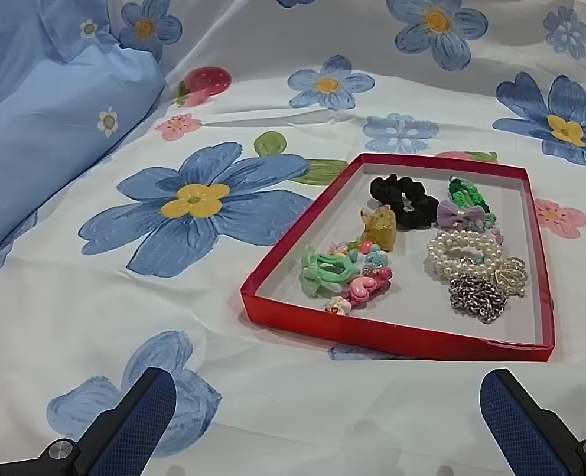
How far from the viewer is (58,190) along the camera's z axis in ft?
1.57

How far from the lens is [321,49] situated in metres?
0.59

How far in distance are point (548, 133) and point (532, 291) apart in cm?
41.0

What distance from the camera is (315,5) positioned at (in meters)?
0.54

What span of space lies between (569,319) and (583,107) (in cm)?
55.0

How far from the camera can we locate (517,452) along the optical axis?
0.229 ft

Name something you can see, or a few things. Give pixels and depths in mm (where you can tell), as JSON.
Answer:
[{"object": "silver chain", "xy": [481, 295]}, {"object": "shallow red tray", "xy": [393, 336], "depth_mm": 206}, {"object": "green hair tie", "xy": [466, 194]}, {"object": "black scrunchie", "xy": [400, 201], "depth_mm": 347}]

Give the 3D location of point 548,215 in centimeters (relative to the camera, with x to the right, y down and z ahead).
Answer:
(27.6, -3.1, 32.7)

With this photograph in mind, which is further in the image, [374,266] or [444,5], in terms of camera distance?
[444,5]

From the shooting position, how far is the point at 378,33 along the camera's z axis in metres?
0.55

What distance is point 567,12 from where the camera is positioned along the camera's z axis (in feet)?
1.47

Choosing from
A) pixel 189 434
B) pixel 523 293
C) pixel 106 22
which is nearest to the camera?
pixel 189 434

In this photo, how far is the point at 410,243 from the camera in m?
0.32

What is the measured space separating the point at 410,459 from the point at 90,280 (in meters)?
0.30

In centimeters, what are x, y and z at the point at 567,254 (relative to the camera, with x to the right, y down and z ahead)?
(25.4, 1.0, 27.0)

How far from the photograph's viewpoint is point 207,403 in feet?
0.49

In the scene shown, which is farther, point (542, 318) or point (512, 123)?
point (512, 123)

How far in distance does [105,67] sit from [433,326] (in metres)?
0.68
